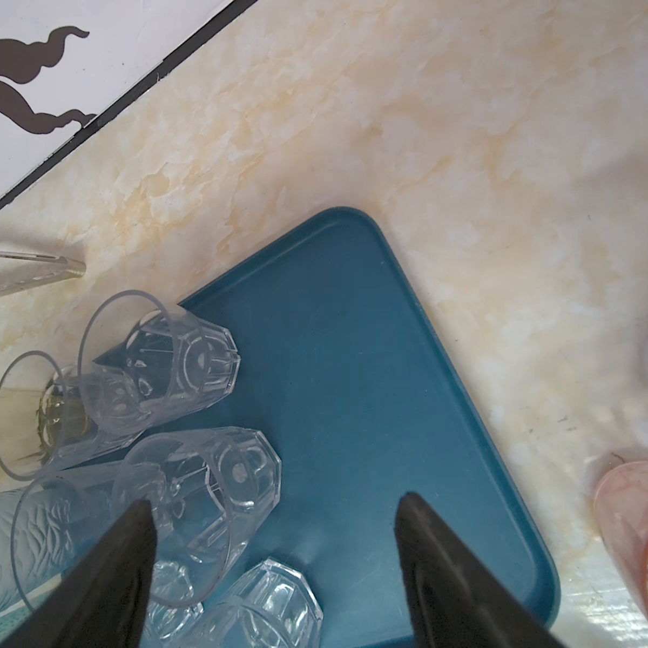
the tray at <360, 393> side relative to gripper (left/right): right
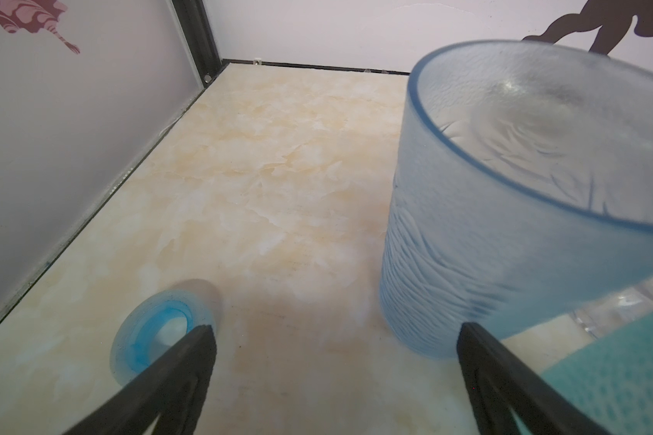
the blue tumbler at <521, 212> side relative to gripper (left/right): right
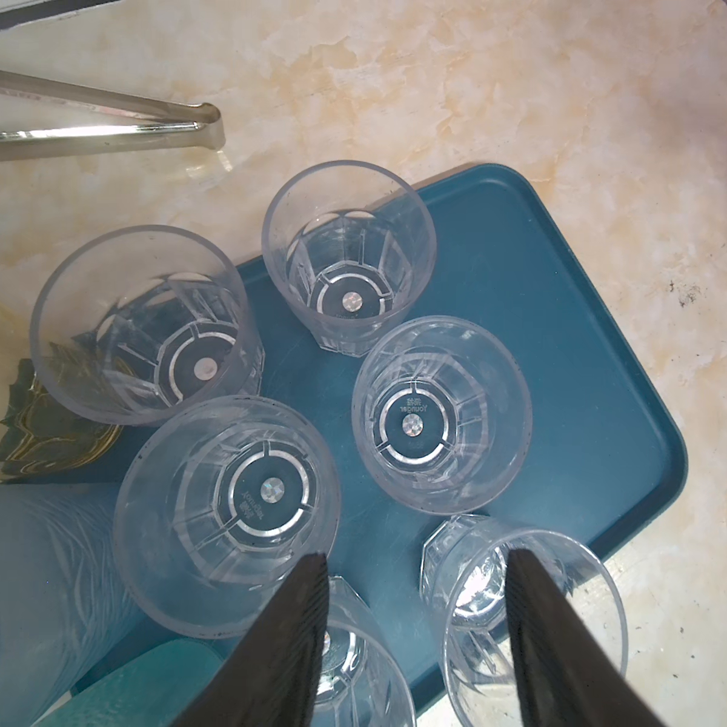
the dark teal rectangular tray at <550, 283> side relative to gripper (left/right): right
